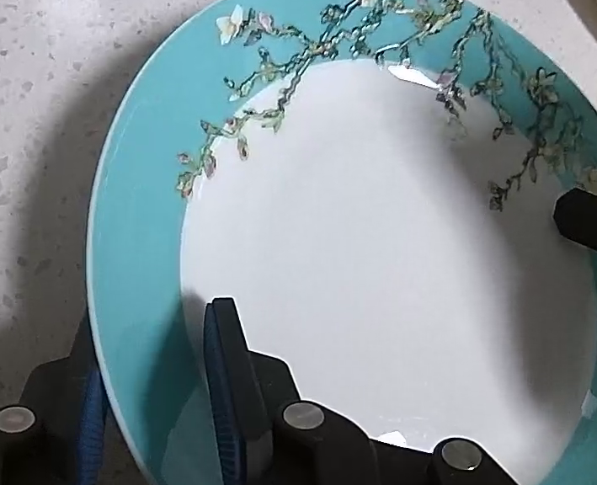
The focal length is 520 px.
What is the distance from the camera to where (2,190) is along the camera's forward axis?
5.91 inches

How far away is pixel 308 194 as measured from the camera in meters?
0.17

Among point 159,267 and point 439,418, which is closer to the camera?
point 159,267

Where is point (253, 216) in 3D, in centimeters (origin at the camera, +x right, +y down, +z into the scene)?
(-1.4, -0.8, 16.0)

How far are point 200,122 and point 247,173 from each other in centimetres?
2.4

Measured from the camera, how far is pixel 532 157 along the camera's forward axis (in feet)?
0.71

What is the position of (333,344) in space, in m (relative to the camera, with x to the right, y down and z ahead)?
(0.011, 0.031, 0.157)

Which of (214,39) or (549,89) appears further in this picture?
(549,89)

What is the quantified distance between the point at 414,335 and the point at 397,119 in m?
0.08

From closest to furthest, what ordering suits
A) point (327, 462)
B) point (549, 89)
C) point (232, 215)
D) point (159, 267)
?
point (327, 462), point (159, 267), point (232, 215), point (549, 89)

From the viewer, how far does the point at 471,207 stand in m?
0.20

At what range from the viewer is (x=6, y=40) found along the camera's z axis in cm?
16.6

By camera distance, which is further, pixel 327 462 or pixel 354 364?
pixel 354 364

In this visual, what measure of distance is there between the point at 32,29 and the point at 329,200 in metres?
0.13

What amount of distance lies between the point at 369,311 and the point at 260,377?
0.08 meters

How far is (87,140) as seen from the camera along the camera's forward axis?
6.56 inches

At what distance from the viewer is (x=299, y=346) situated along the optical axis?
151 mm

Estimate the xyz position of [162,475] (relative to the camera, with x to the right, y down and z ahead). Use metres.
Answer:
(-0.024, 0.045, 0.091)

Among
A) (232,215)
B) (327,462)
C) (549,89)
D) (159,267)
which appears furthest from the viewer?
(549,89)

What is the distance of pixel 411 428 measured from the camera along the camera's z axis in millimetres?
155

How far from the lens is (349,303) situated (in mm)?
166

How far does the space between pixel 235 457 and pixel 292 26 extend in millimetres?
140

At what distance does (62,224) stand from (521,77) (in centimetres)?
19.3
